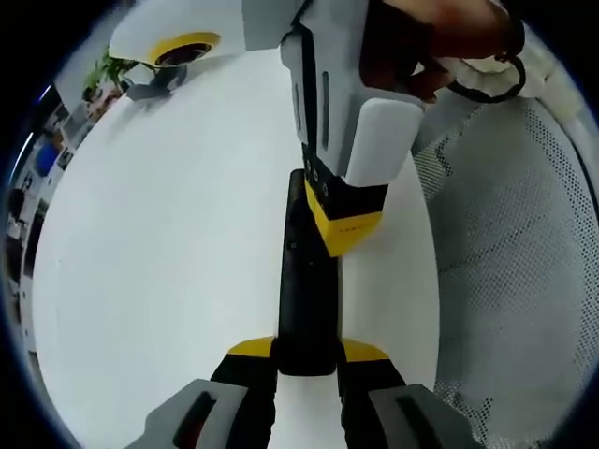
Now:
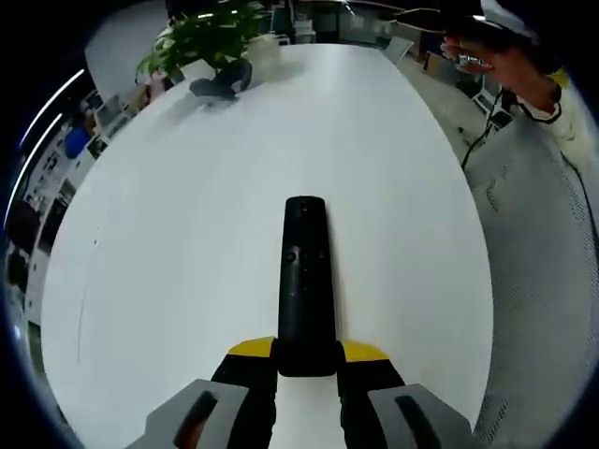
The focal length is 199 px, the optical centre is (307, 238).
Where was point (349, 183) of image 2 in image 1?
[244, 166]
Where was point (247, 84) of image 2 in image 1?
[183, 79]
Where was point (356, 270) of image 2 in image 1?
[236, 265]
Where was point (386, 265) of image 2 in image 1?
[271, 257]
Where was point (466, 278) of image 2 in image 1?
[395, 269]
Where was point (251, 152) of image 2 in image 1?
[166, 150]
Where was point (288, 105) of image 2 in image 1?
[213, 93]
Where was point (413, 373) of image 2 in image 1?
[313, 388]
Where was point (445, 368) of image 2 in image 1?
hidden
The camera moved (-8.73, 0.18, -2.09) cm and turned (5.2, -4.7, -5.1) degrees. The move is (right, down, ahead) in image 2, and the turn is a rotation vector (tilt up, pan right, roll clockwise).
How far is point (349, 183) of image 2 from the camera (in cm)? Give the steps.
Same point in image 1: (244, 166)
Lens distortion: too large to triangulate
Depth by eye ~ 21.1 cm
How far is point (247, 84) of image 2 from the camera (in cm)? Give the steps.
Same point in image 1: (183, 79)
Lens distortion: too large to triangulate
Depth by eye ~ 37.2 cm
